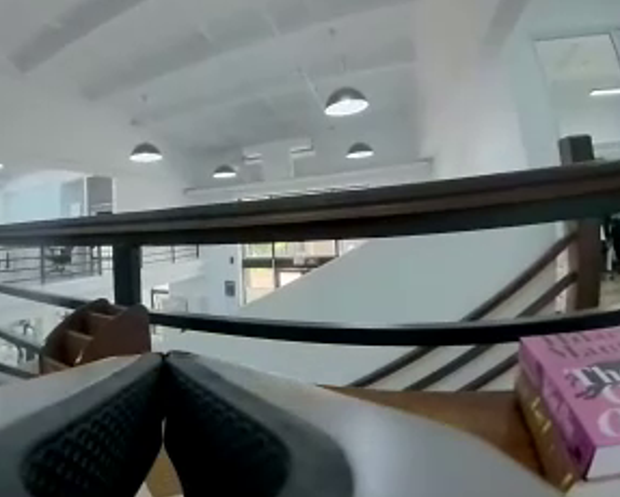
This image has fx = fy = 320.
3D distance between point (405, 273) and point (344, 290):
1.2 ft
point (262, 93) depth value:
16.8 ft
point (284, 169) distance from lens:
21.5 ft
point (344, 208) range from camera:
1.8 ft
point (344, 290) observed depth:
6.7 ft
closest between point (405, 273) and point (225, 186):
point (405, 273)
